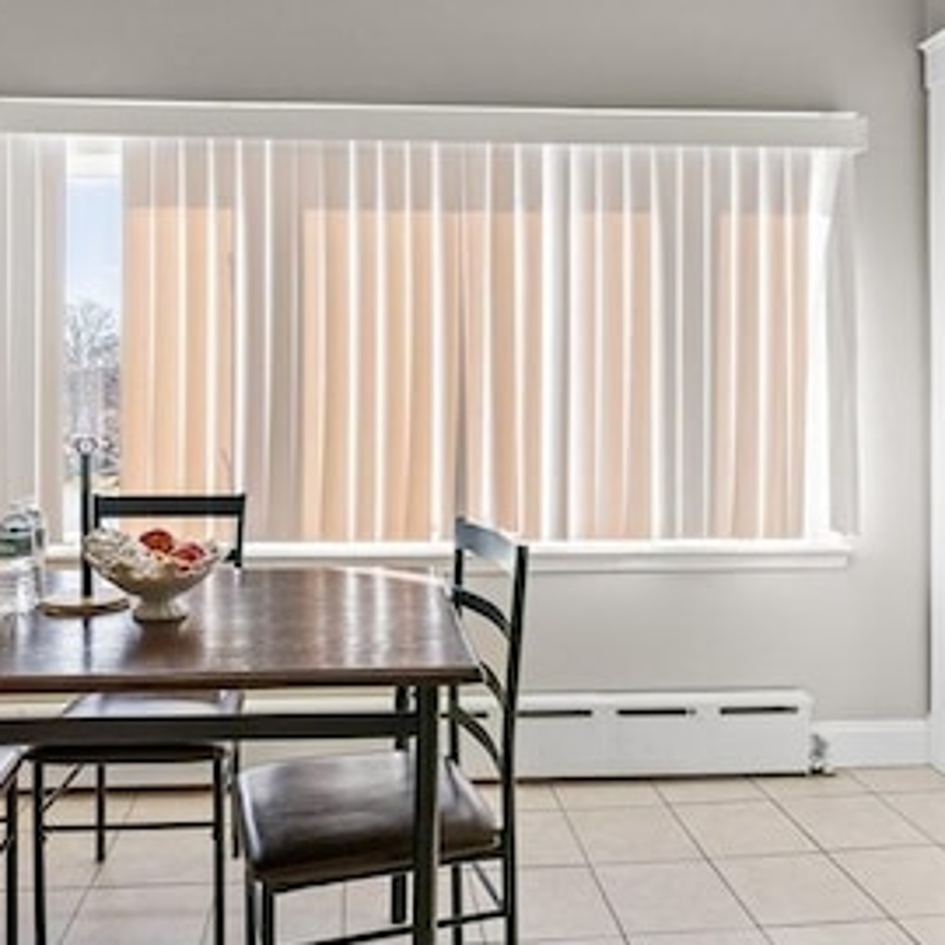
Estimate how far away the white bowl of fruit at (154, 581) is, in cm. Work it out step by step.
Endpoints: (84, 555), (224, 555)
True span: about 26.1 cm
Apparent span = 224 - 84 = 140 px
Focal length: about 1130 px
Distance = focal length * true span / apparent span = 1130 * 26.1 / 140 = 210.7 cm
